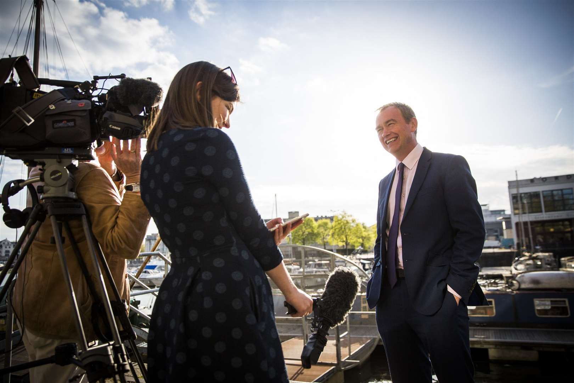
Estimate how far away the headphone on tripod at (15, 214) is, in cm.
186.6
